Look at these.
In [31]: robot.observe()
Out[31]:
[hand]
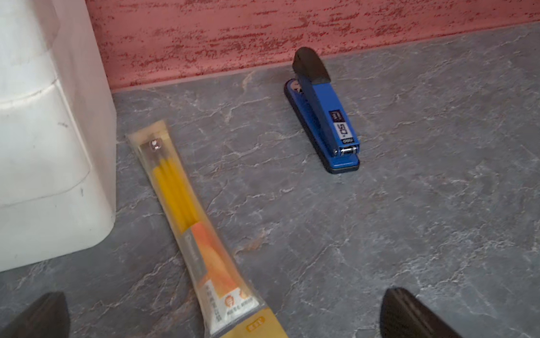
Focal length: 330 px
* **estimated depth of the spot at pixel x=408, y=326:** 0.094 m
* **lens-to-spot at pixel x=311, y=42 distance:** 0.519 m
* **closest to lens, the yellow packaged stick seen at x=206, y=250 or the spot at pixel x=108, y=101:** The yellow packaged stick seen at x=206, y=250
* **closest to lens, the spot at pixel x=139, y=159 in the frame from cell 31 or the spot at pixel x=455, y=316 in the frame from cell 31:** The spot at pixel x=455, y=316 in the frame from cell 31
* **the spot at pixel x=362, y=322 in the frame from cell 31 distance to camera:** 0.274 m
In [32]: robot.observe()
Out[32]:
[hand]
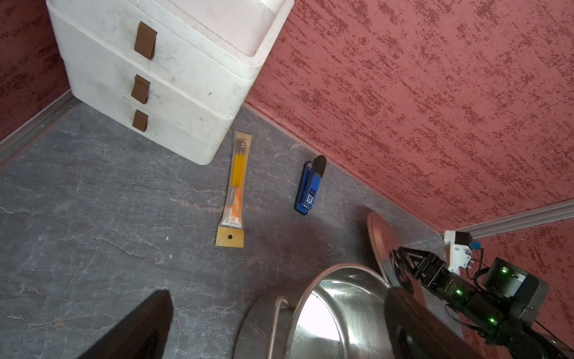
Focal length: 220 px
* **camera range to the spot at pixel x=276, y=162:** 0.575 m
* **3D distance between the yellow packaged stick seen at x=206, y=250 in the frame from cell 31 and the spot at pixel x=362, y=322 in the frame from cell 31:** 0.127 m
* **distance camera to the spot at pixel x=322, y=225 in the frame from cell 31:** 0.321 m
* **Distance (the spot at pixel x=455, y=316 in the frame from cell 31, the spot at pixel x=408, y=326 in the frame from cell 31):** 0.226 m
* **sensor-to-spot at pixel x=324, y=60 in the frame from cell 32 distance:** 0.500 m
